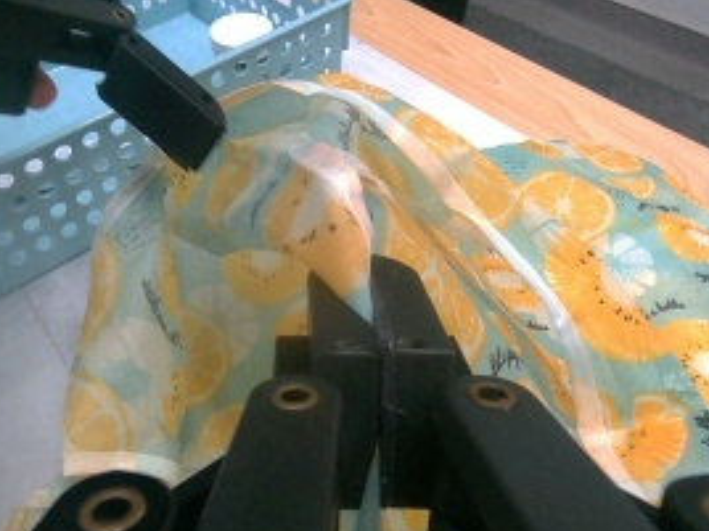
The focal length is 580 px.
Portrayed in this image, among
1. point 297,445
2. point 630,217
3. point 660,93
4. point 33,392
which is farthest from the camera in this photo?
point 660,93

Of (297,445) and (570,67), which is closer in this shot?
(297,445)

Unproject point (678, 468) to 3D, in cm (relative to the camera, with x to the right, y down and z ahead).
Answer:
(12.2, 7.7, 22.7)

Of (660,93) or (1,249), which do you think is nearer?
(1,249)

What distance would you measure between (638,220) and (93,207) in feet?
0.97

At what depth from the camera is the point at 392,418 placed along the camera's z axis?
80 millimetres

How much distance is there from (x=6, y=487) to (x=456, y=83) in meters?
0.39

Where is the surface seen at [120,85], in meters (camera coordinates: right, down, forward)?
(-0.070, -0.054, 0.167)

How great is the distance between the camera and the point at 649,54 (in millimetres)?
1571

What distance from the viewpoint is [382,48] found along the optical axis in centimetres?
48.0

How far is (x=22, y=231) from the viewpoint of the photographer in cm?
27.9

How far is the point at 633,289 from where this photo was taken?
294mm

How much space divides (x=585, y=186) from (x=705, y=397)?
133 mm

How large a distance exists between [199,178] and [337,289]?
0.09 meters

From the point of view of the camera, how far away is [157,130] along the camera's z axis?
0.569 ft

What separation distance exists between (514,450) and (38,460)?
0.816ft

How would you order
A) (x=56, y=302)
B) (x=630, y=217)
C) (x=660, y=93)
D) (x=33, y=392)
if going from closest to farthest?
1. (x=33, y=392)
2. (x=56, y=302)
3. (x=630, y=217)
4. (x=660, y=93)

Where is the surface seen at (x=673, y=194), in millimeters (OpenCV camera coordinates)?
(181, -41, 344)

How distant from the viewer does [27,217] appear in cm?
27.6

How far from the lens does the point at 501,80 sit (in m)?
0.45

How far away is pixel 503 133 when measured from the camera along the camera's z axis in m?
0.39

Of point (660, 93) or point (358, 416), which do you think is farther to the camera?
point (660, 93)

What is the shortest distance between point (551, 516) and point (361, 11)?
1.733 feet
